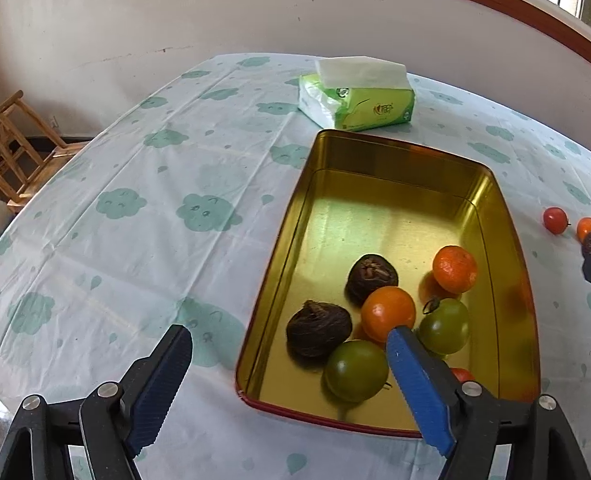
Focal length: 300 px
the surface at 108,256 to the surface at 443,305 dist: 27 cm
camera-to-surface at 108,256 distance: 23 cm
farther item, the surface at 488,153 vs the surface at 401,441: the surface at 488,153
the surface at 207,428 distance to camera: 15 cm
the surface at 443,305 camera range: 17 cm
distance camera to the surface at 192,416: 15 cm
sensor-to-surface at 43,197 distance: 28 cm
